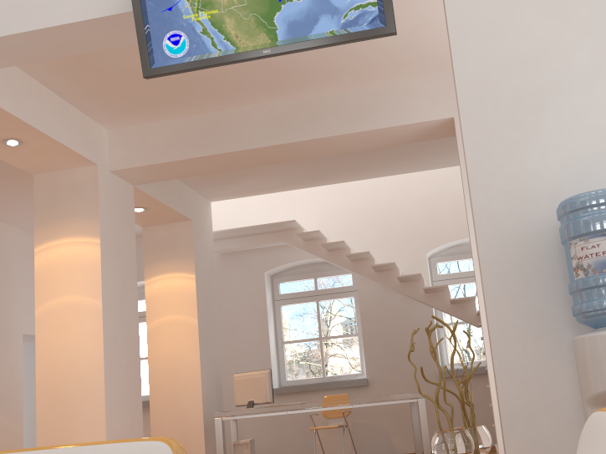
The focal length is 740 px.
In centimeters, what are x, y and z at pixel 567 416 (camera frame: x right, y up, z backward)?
(120, -86, -329)

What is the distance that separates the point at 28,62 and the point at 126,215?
252cm

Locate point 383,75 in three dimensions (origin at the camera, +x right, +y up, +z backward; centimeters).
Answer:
(68, 128, -630)

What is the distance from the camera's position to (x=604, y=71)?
3.59 meters

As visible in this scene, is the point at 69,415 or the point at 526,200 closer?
the point at 526,200

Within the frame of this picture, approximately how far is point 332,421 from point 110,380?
379 centimetres

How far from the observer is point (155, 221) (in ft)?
28.6

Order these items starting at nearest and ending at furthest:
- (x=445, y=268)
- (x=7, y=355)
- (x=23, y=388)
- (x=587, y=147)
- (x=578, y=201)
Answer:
(x=578, y=201)
(x=587, y=147)
(x=7, y=355)
(x=23, y=388)
(x=445, y=268)

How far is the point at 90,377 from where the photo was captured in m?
6.30

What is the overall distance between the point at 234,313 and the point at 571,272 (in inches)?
304

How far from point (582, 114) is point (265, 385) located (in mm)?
5482

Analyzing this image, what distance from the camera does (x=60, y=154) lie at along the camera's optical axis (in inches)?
251

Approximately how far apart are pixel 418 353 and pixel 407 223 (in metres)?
1.78

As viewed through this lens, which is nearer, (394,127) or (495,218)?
(495,218)

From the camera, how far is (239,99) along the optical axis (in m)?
6.54

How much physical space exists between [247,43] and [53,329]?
142 inches

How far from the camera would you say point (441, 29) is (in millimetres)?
5591

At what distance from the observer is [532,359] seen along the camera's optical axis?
11.1 feet

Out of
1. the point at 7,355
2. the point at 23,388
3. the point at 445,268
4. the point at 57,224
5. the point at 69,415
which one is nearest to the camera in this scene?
the point at 69,415

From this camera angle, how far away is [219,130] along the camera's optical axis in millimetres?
6735

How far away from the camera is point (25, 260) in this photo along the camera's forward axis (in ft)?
33.1

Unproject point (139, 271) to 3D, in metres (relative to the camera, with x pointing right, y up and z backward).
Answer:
(-2.39, -0.65, -10.96)
